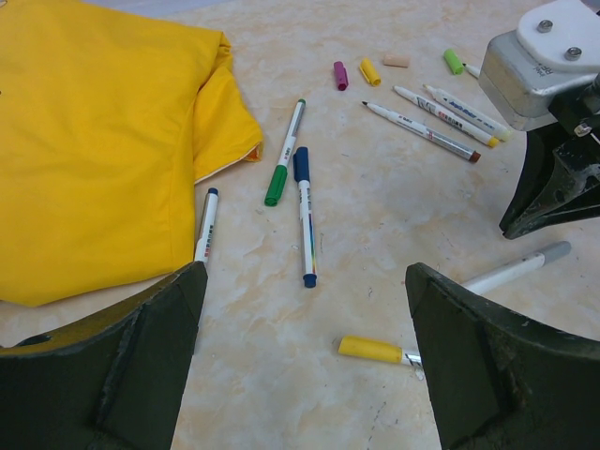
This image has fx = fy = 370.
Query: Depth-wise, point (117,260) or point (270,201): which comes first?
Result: point (117,260)
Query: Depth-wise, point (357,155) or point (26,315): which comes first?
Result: point (26,315)
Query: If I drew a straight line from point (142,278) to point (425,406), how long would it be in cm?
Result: 21.4
